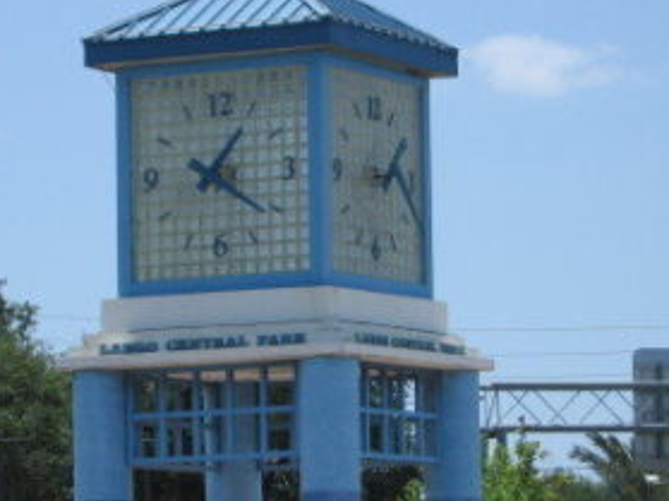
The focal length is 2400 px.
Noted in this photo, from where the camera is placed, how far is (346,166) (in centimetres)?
3371

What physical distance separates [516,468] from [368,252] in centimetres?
2945

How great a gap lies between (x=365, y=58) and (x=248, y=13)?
1.77m

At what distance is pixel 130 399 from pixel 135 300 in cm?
139

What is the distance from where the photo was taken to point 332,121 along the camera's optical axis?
33426 millimetres

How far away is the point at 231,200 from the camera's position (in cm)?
3369

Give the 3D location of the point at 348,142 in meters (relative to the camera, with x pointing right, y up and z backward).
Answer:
(0.20, 1.51, -33.78)

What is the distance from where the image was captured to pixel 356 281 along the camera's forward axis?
33.5 m

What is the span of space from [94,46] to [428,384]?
22.2ft

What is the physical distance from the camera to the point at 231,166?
33.6m

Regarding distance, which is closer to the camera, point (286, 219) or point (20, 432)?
point (286, 219)

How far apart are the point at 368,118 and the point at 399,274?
2289 millimetres

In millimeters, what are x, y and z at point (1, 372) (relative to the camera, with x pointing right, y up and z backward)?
(-10707, -3930, -77251)

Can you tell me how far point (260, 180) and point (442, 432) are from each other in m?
4.51

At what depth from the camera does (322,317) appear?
3259cm

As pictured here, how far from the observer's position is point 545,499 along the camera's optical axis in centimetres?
6523

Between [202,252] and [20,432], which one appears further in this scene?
[20,432]

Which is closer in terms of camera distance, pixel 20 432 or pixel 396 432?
pixel 396 432

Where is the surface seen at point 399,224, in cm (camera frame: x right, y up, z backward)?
(93, 38, -3469)

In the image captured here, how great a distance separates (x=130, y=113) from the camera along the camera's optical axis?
113ft

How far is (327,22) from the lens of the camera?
3283 centimetres
